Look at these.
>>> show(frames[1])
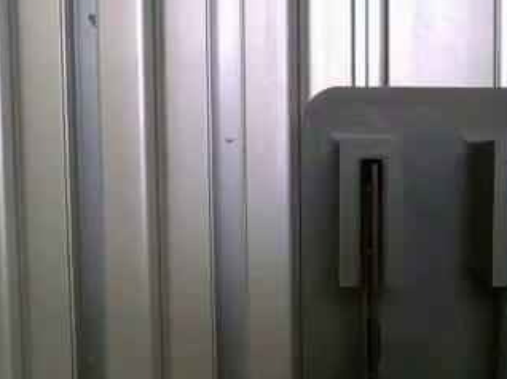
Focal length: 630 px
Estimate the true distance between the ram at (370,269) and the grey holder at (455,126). 4.4 centimetres
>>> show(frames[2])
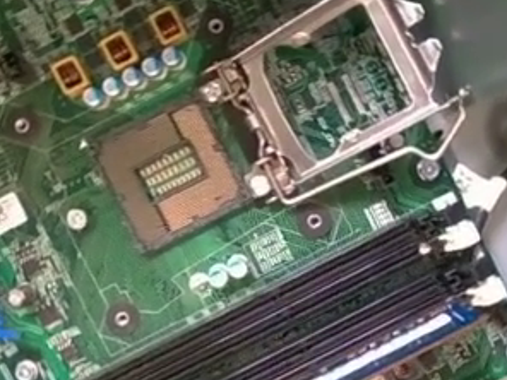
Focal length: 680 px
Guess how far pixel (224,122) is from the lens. 23.4 centimetres
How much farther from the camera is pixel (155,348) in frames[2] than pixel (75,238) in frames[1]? 4.7 centimetres
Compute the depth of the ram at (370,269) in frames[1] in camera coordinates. 15.1 centimetres
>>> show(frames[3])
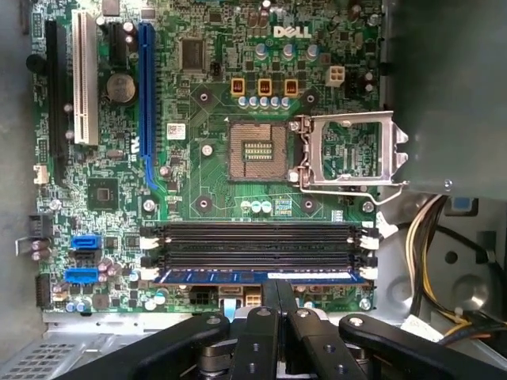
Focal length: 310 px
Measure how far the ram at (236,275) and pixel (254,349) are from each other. 12.0 centimetres
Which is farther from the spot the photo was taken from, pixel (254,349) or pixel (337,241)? pixel (337,241)
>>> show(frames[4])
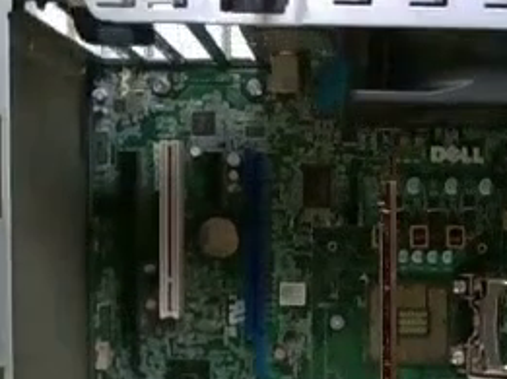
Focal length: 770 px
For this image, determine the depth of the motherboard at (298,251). 38.2 centimetres
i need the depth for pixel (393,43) 24.4 centimetres
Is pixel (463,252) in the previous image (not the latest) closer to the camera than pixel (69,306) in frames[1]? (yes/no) no
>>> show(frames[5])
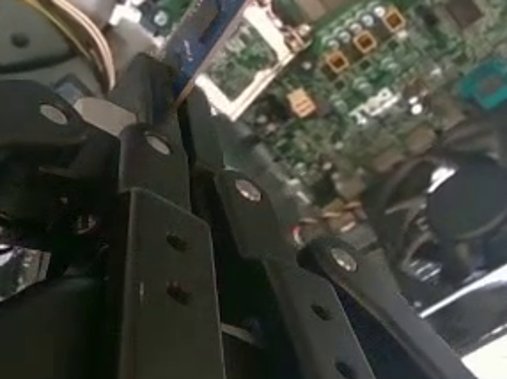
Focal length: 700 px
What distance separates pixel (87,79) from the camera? 39.5 centimetres
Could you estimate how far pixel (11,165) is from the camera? 9.5 centimetres
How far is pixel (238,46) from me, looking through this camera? 38.8 centimetres
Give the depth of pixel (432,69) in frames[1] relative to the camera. 16.9 centimetres
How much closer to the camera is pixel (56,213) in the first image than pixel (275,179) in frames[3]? 3.9 centimetres
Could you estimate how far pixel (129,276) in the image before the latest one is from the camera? 38.3 centimetres
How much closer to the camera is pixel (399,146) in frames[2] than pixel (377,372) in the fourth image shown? 15.5 centimetres
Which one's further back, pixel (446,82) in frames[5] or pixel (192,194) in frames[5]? pixel (446,82) in frames[5]
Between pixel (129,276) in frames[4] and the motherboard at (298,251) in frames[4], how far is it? 8.4 centimetres
